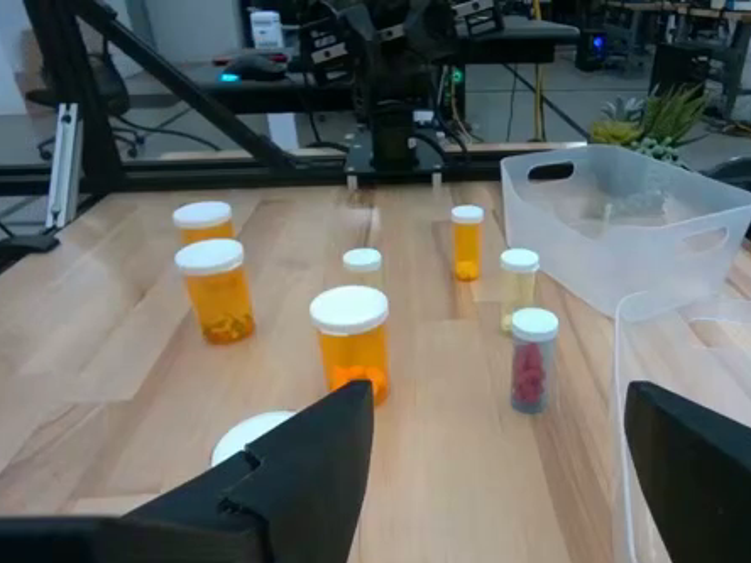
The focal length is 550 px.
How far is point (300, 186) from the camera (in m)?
0.691
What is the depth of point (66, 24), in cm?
57.9
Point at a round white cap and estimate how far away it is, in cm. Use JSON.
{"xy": [535, 323], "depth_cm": 30.9}
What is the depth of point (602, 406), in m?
0.339
